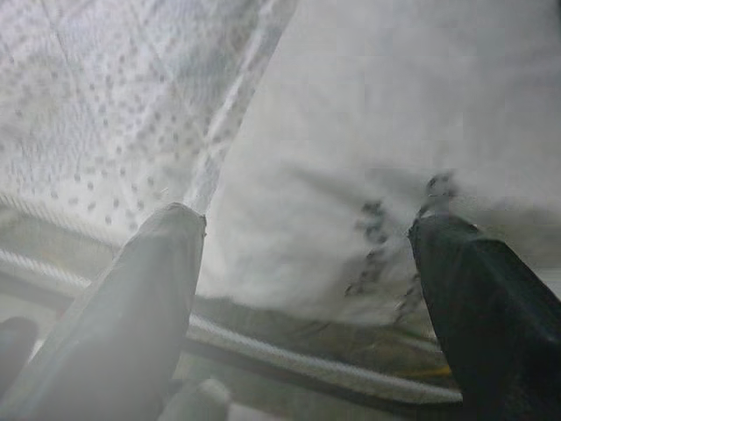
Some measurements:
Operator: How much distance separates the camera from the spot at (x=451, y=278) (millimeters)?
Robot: Approximately 81 millimeters
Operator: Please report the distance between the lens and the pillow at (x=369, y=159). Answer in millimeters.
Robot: Approximately 245 millimeters
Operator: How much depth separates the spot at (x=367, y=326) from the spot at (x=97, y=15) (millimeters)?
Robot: Approximately 162 millimeters
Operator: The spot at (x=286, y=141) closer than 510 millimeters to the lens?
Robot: Yes
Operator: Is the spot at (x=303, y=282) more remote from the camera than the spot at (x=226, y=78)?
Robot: No
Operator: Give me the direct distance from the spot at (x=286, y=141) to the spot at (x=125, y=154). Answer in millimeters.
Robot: Approximately 190 millimeters
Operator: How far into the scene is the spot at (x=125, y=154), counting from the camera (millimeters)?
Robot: Approximately 371 millimeters
